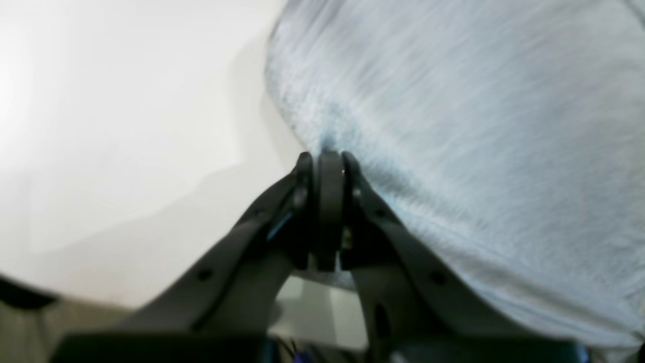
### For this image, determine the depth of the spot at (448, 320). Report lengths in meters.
0.05 meters

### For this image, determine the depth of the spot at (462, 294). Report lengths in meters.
0.06 meters

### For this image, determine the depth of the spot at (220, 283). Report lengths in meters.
0.06 meters

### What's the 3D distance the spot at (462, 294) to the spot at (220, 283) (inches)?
2 inches

